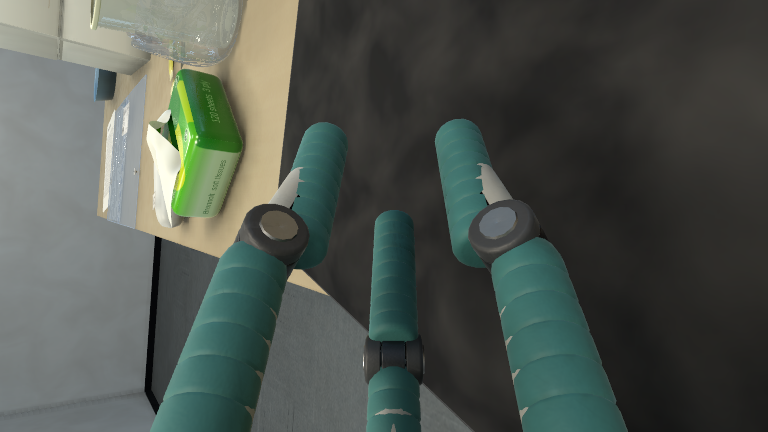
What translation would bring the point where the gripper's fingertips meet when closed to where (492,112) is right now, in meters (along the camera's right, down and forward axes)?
(0.037, -0.031, 0.028)

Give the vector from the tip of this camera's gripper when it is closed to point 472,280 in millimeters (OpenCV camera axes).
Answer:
(32, 32, 37)

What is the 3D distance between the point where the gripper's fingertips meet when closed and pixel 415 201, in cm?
6.4

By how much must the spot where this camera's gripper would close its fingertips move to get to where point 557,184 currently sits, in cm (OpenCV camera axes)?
(5.3, -0.3, 0.7)

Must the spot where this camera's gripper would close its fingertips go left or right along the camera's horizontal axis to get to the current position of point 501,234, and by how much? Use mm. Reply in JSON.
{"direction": "right", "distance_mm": 20}

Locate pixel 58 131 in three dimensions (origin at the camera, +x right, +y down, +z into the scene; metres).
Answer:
(-2.809, -0.729, 3.710)

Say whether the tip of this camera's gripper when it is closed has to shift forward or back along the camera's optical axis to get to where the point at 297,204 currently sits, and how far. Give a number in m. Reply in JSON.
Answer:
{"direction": "back", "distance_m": 0.032}

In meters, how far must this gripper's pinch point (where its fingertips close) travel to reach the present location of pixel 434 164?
0.06

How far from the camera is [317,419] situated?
5.567ft

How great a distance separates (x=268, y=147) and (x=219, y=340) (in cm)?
30.3

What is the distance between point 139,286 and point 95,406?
3.541 ft

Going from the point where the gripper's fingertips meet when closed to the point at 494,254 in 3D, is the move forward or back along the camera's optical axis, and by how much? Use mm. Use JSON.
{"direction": "back", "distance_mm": 47}

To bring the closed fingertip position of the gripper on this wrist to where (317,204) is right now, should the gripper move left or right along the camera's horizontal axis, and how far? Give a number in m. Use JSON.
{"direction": "left", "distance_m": 0.018}

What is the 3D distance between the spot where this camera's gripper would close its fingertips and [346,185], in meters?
0.11

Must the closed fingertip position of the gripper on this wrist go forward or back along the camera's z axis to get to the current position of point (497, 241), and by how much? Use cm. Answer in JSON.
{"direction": "back", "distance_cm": 4.7}

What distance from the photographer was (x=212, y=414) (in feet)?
0.20

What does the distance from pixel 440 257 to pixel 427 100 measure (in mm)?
68

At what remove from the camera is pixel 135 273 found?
4099mm

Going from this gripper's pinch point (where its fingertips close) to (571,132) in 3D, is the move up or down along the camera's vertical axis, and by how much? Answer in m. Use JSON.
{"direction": "up", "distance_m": 0.019}

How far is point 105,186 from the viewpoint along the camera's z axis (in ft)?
4.61
